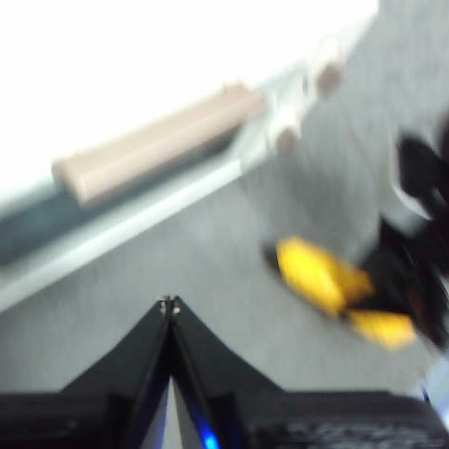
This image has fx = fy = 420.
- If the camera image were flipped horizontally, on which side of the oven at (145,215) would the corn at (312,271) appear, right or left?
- Left
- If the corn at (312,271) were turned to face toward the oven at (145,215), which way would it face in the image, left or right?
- Left
